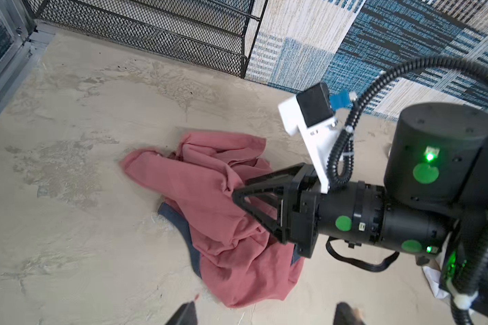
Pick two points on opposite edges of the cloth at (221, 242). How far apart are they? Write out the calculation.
True span ~ 26.6 cm
Edge pixels: (187, 134), (241, 306)
Span in the image = sqrt((241 - 187)**2 + (306 - 134)**2) = 180 px
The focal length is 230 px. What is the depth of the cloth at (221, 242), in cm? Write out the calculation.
Distance = focal length * true span / span in the image = 230 * 26.6 / 180 = 34.0 cm
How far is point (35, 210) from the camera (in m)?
0.300
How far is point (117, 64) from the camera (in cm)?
45.4
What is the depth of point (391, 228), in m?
0.201
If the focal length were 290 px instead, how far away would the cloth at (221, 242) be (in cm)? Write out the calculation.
Distance = focal length * true span / span in the image = 290 * 26.6 / 180 = 42.9 cm
